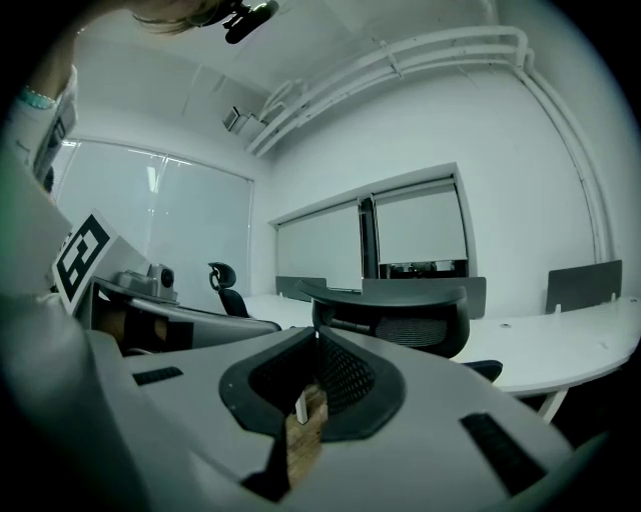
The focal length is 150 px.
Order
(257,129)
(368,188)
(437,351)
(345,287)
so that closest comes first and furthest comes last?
1. (437,351)
2. (368,188)
3. (345,287)
4. (257,129)

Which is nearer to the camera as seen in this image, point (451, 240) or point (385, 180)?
point (451, 240)

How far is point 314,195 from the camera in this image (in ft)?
4.96

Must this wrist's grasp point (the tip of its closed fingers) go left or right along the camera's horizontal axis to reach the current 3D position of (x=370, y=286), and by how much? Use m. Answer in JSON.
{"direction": "right", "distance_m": 0.354}

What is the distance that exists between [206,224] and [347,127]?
1.85 meters

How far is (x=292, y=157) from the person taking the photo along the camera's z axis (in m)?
1.82

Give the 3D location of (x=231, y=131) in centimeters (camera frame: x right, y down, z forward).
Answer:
(-125.2, -173.5, 162.1)

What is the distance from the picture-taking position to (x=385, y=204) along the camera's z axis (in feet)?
4.01

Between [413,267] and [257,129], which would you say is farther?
[257,129]

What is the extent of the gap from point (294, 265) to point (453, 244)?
1.60m

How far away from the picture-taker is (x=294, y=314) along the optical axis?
1.08 m

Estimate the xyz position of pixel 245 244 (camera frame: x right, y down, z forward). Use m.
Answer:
(-0.947, -0.115, 1.817)

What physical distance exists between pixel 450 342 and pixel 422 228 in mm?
1078

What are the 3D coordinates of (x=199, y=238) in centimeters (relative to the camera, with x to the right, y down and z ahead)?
(-132.4, -16.6, 140.9)

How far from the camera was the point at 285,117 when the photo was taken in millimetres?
1327

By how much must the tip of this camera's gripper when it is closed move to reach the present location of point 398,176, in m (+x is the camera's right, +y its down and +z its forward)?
(0.590, -0.631, 0.885)

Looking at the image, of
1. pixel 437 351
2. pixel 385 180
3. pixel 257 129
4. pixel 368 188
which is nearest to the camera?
pixel 437 351

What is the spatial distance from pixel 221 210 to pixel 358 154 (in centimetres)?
162.3

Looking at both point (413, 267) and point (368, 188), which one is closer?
point (413, 267)

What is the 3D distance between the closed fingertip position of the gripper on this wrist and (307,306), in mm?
1243

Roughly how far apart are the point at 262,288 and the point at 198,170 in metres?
1.68

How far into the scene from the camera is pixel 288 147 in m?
1.91

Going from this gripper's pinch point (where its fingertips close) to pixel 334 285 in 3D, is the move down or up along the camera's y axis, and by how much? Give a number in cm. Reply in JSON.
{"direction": "down", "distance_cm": 26.2}

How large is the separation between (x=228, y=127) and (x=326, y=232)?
6.617 ft

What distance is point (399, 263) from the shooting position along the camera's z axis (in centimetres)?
113.3

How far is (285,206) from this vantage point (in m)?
1.82

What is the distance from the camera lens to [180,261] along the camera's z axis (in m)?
1.24
